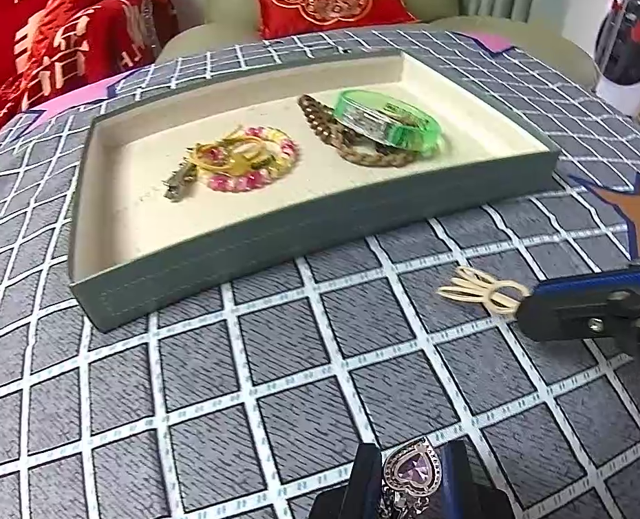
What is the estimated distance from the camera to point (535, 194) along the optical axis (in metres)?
0.26

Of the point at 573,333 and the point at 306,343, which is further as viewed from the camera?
the point at 306,343

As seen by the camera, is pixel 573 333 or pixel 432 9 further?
pixel 432 9

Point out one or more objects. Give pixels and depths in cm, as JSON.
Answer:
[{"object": "pink heart stone", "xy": [412, 472], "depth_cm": 11.4}, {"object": "clip", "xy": [481, 292], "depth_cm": 19.3}, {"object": "grey tray", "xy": [243, 261], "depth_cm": 20.0}]

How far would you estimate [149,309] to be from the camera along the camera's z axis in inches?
7.60

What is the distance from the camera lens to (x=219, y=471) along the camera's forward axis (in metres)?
0.14

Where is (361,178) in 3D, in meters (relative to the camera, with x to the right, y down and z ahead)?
(0.024, -0.051, 0.261)

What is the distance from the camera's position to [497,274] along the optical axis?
8.00 inches

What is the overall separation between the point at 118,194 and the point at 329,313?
0.18 metres

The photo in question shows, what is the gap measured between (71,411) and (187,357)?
0.206 ft

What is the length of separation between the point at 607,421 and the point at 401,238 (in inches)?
5.46

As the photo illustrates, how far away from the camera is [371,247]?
221 mm

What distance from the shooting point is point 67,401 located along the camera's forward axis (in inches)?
6.49

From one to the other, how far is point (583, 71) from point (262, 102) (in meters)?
0.82

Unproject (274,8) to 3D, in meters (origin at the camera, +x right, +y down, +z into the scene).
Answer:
(-0.146, -0.639, 0.942)

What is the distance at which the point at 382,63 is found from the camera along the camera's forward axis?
0.38m

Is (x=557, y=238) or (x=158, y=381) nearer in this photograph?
(x=158, y=381)

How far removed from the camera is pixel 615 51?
1438mm
